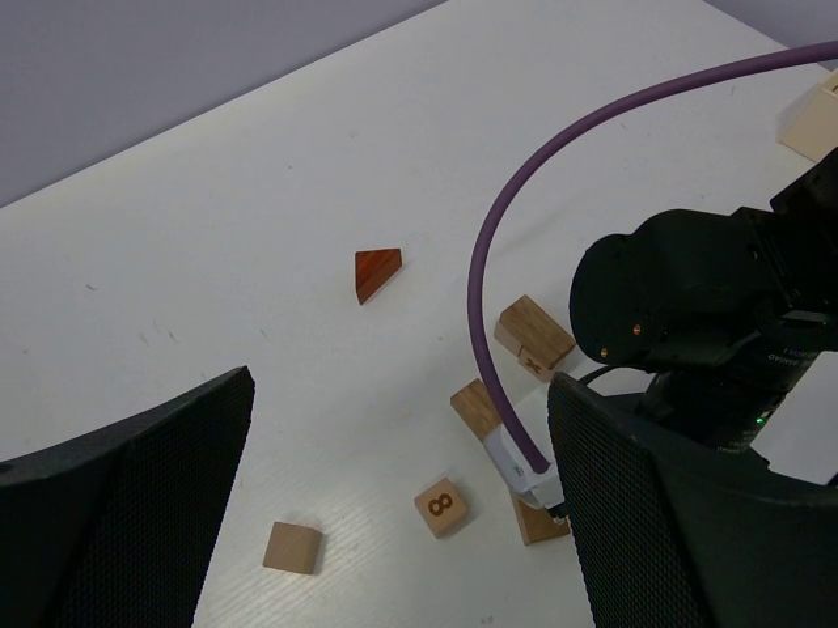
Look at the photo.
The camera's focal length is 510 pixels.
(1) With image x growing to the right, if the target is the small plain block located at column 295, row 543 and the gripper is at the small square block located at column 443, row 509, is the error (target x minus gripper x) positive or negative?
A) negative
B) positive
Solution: A) negative
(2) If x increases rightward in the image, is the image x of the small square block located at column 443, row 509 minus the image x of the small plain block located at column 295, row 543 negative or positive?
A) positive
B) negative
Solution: A) positive
